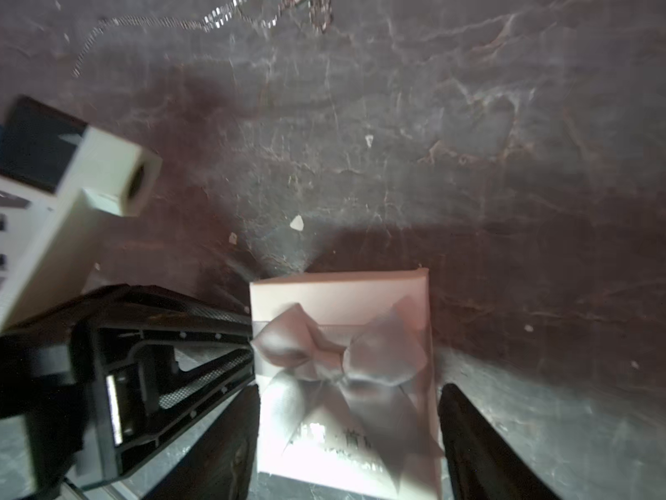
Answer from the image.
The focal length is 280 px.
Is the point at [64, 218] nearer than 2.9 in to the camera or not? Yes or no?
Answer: no
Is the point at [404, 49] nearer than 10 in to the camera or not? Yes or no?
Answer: yes
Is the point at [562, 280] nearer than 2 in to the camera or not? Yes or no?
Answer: no
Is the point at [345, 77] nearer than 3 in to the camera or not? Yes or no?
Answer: no
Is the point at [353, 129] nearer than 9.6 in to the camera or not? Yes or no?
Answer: yes
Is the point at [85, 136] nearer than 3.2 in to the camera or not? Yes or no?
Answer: no
